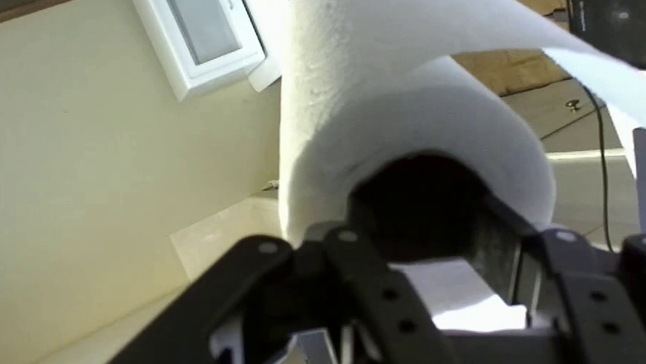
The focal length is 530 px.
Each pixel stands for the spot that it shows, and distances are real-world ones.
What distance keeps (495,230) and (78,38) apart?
7.264 ft

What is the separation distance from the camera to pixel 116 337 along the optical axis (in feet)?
6.480

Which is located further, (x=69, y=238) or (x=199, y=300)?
(x=69, y=238)

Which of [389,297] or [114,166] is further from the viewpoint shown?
[114,166]

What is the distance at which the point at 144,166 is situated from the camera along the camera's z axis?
7.018 feet

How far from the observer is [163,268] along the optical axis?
2.185 m

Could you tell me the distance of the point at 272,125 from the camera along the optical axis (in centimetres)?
231.7

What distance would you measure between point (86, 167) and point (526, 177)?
2142mm

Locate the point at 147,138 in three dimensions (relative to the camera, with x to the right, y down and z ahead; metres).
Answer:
(-0.714, -0.180, 2.136)

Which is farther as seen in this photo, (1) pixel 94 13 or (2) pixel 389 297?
(1) pixel 94 13

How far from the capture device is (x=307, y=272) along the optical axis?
12.3 cm

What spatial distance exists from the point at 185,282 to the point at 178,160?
0.510 meters

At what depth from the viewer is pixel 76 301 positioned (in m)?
2.080

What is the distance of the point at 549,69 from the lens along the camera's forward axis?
1718mm

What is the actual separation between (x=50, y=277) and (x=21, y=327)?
205 mm

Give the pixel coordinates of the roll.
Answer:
(352, 44)

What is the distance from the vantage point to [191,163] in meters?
2.202

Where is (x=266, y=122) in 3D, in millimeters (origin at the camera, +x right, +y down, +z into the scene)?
(-247, -261, 2308)
